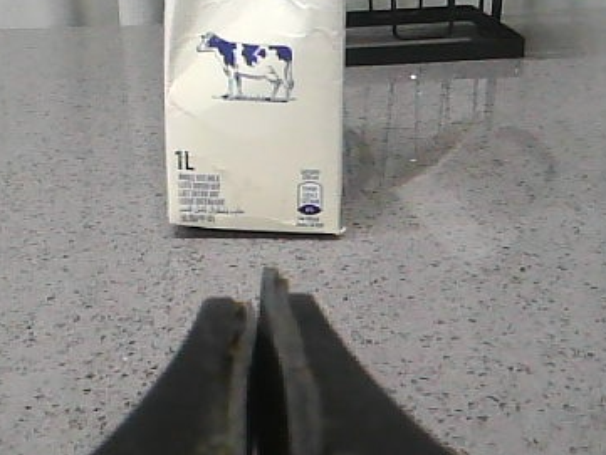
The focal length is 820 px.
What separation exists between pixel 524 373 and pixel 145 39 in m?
0.520

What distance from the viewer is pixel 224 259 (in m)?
0.339

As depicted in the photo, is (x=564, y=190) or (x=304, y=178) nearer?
(x=304, y=178)

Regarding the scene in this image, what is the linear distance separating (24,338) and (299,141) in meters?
0.129

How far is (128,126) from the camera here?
0.493 metres

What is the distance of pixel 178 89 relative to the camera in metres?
0.326

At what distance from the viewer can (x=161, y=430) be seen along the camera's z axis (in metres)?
0.081

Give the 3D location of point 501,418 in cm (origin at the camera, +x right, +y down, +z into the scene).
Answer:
(5.7, 5.5, 25.0)

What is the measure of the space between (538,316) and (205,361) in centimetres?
22.1

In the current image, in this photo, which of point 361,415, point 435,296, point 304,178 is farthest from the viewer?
point 304,178

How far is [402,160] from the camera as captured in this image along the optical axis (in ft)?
1.431

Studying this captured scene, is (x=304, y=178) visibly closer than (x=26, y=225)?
Yes

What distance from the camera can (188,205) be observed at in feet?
1.139

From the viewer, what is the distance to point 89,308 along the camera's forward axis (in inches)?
12.07

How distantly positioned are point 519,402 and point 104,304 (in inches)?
5.91

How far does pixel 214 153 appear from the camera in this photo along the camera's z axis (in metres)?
0.335

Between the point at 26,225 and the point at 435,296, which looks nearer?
the point at 435,296

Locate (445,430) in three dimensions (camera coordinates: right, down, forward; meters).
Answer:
(0.040, 0.058, 0.245)

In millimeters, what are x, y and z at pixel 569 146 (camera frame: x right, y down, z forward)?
(142, -43, 448)

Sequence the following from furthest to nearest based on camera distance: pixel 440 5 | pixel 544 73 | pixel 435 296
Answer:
pixel 440 5 > pixel 544 73 > pixel 435 296

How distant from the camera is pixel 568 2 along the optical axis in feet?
2.639

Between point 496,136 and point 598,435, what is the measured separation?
0.247m

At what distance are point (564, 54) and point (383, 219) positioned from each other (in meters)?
0.319
